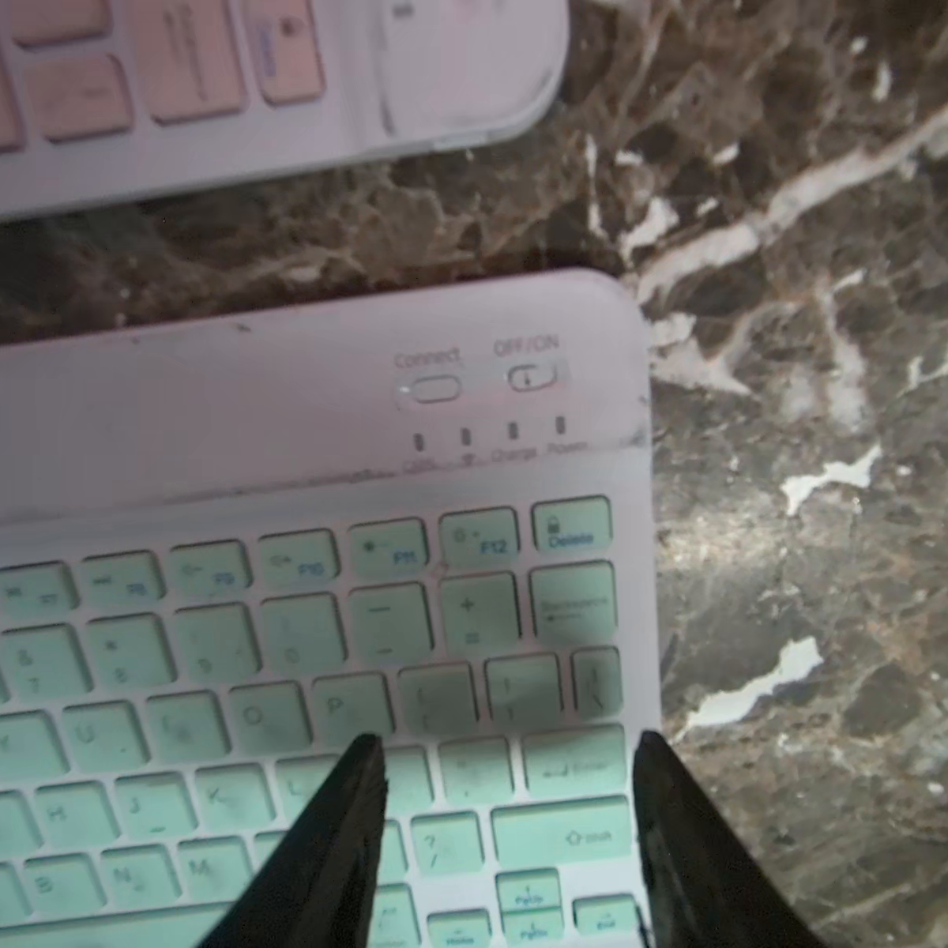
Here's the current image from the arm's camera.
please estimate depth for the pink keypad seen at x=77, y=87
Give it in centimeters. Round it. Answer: 8 cm.
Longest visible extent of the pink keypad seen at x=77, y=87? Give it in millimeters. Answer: 16 mm.
